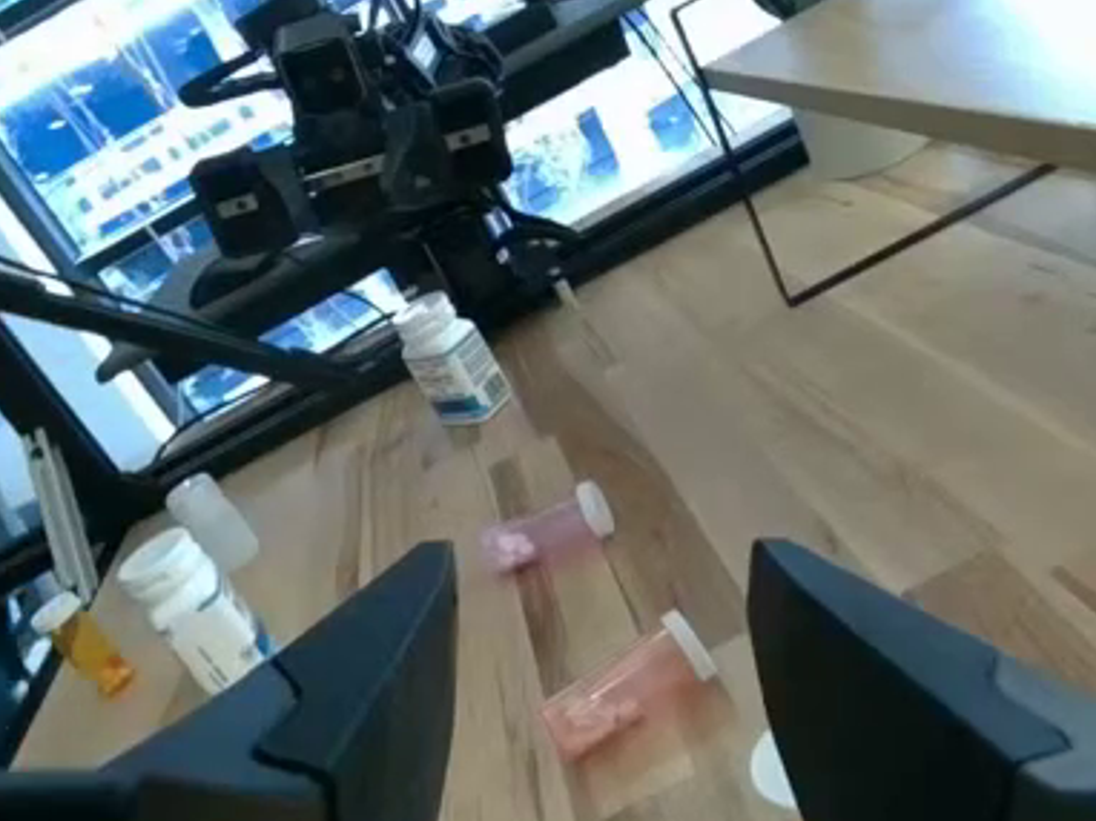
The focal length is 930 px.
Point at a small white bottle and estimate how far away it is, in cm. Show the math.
Pixel: (449, 360)
Edges: (412, 302), (486, 418)
Span in pixels = √((486 − 412)² + (418 − 302)²) = 138 px
Physical span ≈ 8.9 cm
Distance from the camera = focal length × physical span ÷ span in pixels = 930 × 8.9 ÷ 138 = 60.0 cm
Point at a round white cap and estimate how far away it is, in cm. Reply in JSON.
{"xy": [61, 607], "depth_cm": 52.2}
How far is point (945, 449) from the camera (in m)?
0.378
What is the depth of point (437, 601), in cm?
8.8
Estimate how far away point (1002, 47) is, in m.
0.289
